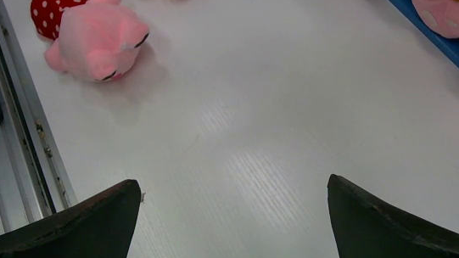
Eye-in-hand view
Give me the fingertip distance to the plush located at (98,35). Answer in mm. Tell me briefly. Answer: Approximately 328 millimetres.
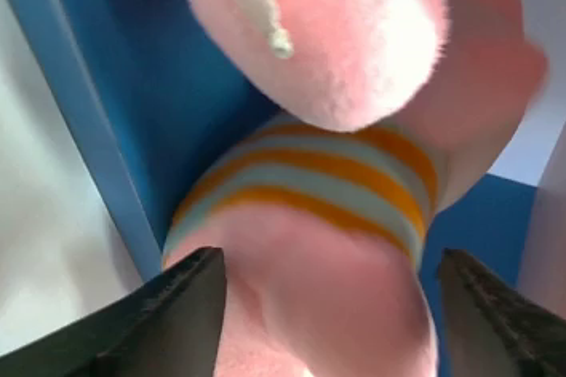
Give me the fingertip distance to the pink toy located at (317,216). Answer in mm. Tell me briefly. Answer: Approximately 13 millimetres.
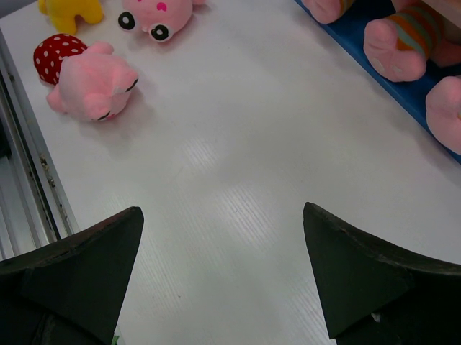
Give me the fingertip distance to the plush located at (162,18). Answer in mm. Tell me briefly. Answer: Approximately 430 millimetres.
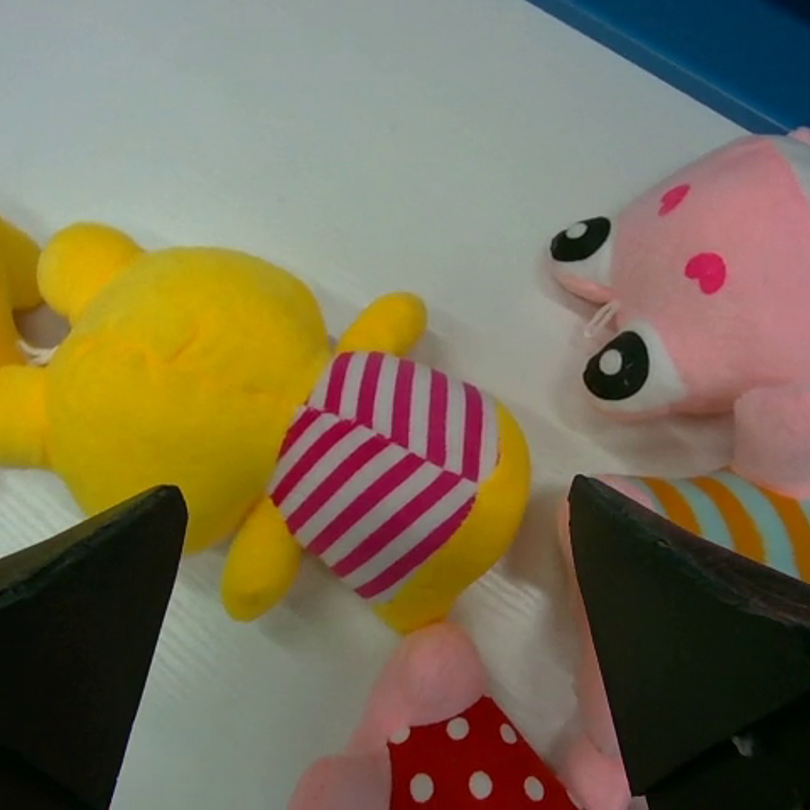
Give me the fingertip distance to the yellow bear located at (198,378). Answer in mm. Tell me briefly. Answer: Approximately 96 millimetres.
